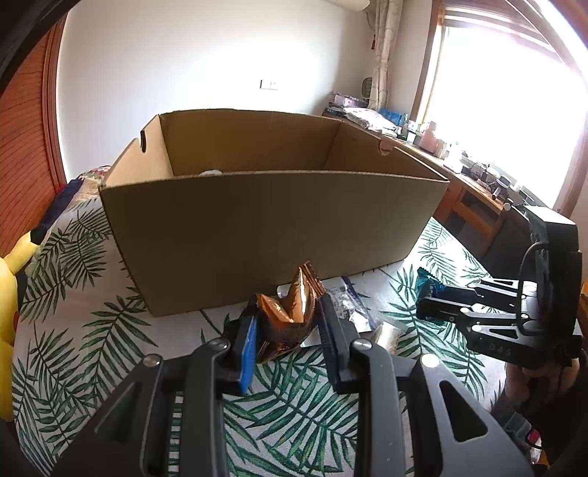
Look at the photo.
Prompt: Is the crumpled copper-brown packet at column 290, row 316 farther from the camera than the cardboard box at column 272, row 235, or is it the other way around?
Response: The cardboard box

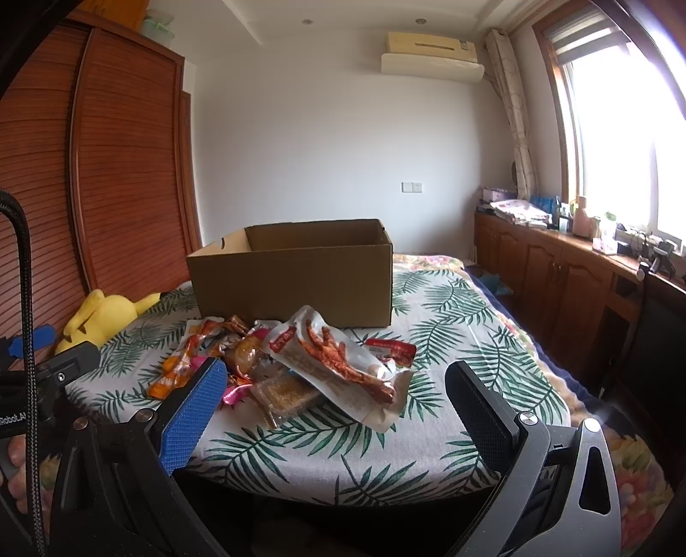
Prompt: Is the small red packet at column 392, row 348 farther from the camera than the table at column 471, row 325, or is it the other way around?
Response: The table

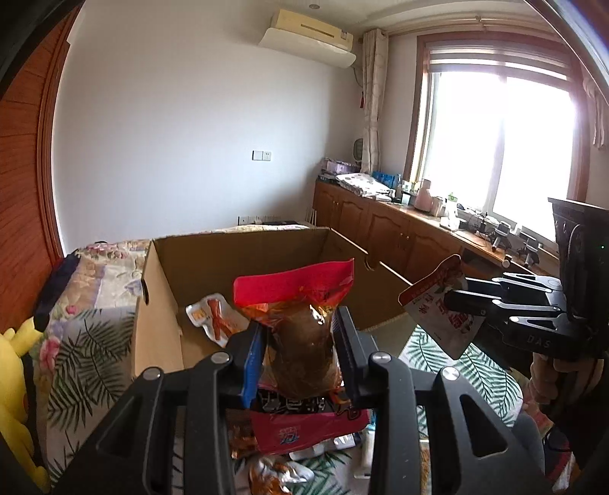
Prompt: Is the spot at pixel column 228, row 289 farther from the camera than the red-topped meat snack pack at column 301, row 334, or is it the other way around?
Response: The spot at pixel column 228, row 289

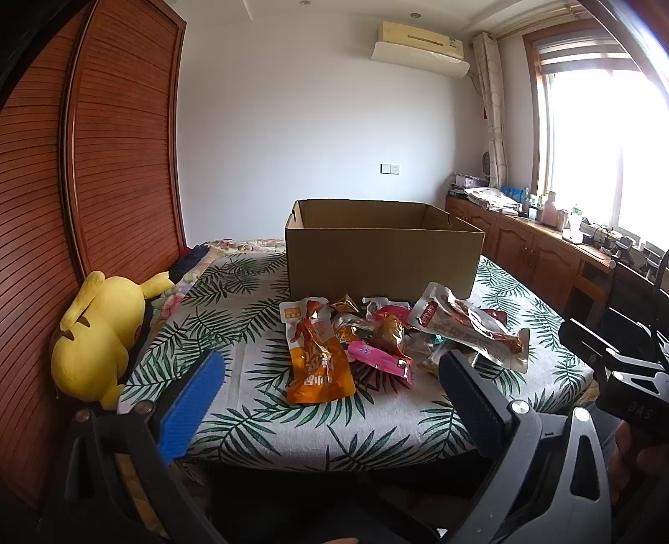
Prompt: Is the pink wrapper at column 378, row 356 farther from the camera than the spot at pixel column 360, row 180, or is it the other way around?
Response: The spot at pixel column 360, row 180

